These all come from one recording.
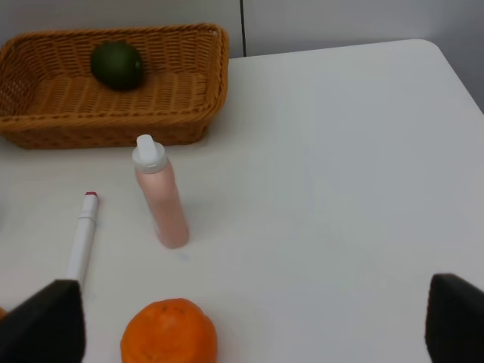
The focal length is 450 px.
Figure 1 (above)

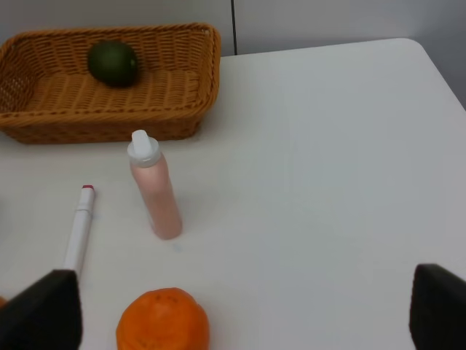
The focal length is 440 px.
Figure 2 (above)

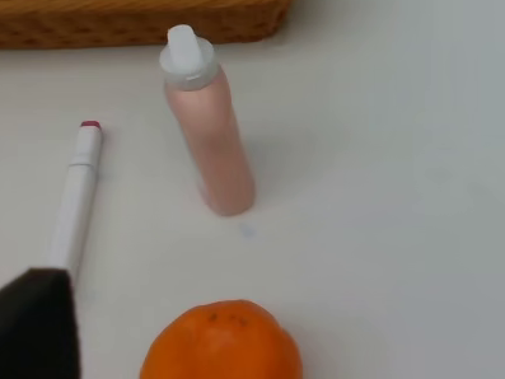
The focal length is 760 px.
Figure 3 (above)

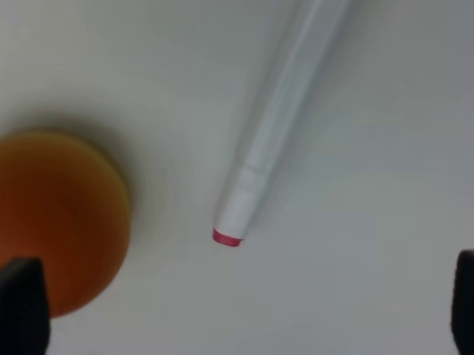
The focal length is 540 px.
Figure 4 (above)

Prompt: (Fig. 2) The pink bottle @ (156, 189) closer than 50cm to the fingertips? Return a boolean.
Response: True

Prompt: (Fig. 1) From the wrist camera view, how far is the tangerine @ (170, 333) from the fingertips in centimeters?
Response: 23.8

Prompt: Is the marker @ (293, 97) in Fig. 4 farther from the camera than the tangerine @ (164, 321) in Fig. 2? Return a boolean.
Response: False

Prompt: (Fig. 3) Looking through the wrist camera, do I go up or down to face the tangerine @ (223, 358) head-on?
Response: down

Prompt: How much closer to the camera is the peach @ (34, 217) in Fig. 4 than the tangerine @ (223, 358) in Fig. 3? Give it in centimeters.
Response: 16.5

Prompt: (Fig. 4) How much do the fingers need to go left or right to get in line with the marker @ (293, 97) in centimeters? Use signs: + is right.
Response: 1.9

